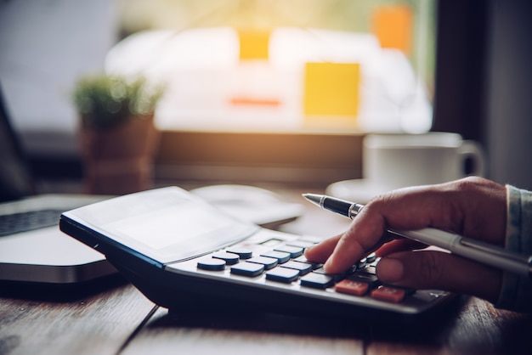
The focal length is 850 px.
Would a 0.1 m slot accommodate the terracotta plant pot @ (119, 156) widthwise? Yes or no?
yes
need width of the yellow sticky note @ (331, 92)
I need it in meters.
0.073 m
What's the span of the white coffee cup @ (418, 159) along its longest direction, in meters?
0.108 m
